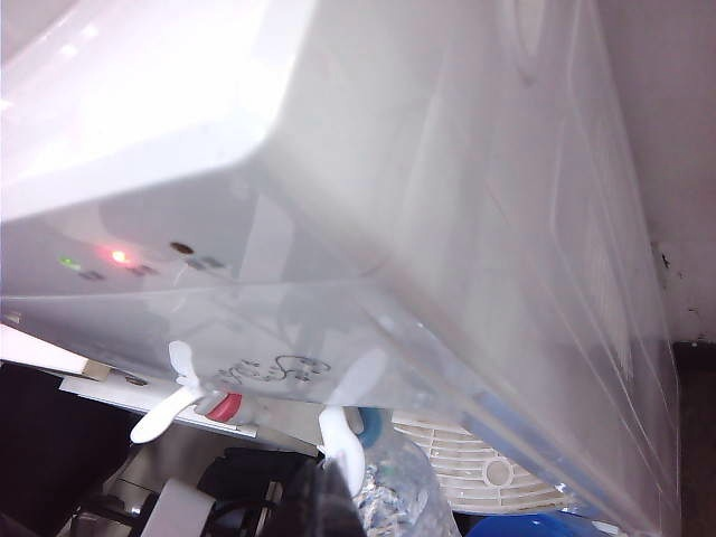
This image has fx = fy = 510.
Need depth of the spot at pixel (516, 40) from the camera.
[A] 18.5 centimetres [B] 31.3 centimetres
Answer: A
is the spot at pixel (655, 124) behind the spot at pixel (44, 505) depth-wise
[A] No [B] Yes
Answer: A
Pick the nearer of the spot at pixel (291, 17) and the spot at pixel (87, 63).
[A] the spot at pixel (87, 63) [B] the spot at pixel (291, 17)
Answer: B
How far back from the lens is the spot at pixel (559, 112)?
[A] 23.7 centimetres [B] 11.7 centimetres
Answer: A
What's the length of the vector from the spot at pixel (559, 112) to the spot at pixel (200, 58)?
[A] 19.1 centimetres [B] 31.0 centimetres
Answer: A
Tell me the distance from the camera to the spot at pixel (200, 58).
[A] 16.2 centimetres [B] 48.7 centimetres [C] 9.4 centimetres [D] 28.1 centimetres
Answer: C
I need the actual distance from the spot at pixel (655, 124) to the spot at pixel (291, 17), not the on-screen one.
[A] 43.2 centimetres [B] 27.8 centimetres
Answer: A
